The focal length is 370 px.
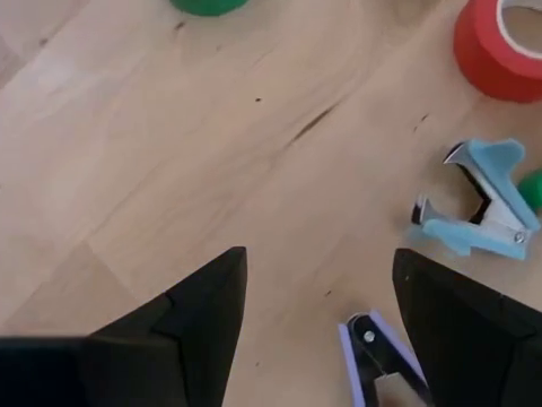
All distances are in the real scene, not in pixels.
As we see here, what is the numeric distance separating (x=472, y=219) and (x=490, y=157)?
0.030 metres

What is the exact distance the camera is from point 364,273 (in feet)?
0.555

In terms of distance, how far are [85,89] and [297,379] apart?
0.181m

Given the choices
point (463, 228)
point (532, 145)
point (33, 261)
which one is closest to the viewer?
point (463, 228)

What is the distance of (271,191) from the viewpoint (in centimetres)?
17.9

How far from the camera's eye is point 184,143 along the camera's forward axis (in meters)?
0.187

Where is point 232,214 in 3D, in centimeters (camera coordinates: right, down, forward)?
(-1.9, 0.5, 18.0)

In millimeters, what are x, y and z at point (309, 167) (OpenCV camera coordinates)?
(19, -17, 177)

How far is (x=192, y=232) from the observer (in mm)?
182

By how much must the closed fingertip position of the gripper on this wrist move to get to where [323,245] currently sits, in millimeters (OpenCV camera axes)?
(9, 2, 64)

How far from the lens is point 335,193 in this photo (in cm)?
17.5

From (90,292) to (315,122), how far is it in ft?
0.456

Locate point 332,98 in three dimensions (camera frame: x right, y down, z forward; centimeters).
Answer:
(3.1, -5.2, 18.0)

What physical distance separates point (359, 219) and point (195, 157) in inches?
3.39

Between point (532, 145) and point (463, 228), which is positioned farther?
point (532, 145)

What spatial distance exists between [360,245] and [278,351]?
0.205 feet

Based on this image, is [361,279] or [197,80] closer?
[361,279]

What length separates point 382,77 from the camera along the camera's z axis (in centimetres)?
17.8

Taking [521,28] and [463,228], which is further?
[521,28]

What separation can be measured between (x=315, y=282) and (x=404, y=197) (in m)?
0.058

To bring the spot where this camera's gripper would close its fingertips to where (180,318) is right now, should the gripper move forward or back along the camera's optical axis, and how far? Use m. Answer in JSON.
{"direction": "back", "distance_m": 0.043}

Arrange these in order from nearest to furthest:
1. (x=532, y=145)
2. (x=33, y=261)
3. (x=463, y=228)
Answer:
(x=463, y=228), (x=532, y=145), (x=33, y=261)

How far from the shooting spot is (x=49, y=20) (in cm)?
20.4

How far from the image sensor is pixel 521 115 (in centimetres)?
16.7

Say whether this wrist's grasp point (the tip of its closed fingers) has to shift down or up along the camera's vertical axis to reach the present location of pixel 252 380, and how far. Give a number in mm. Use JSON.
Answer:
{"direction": "down", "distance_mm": 64}

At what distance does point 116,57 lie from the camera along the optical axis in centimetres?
19.7

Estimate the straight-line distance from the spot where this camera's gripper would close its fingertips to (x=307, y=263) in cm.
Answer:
6.5
